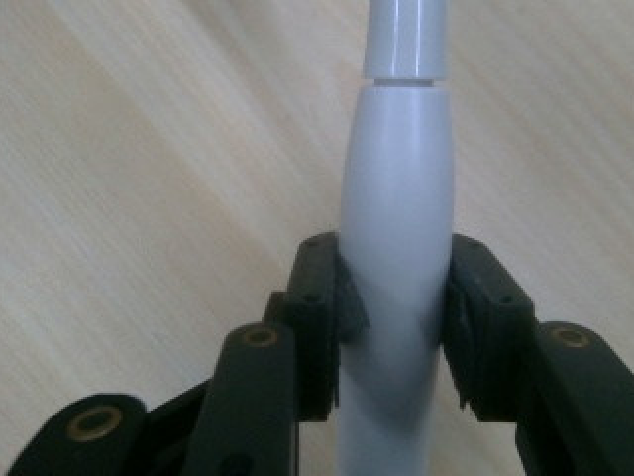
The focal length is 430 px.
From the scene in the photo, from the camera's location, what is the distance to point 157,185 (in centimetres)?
16.2

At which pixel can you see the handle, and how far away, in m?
(395, 217), 0.081 m

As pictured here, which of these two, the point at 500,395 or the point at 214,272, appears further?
the point at 214,272

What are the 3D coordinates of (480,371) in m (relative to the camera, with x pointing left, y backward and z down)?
(-0.029, -0.075, 0.024)

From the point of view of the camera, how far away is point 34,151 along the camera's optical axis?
0.540 ft

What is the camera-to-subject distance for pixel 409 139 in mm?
78

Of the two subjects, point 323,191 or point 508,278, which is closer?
point 508,278

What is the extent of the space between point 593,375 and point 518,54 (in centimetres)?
13.8

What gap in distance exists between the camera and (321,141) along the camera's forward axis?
6.26 inches

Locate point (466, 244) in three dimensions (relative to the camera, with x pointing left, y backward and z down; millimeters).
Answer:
(-34, -96, 2)

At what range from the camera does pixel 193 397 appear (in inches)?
2.71

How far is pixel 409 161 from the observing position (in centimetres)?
7.9

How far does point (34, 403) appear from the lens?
16.0 cm

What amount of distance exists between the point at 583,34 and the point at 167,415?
0.185m

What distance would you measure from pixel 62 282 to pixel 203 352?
0.057 metres

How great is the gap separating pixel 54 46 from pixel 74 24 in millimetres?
11

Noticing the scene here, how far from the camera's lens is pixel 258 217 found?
0.159m

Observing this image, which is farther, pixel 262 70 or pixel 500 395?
pixel 262 70
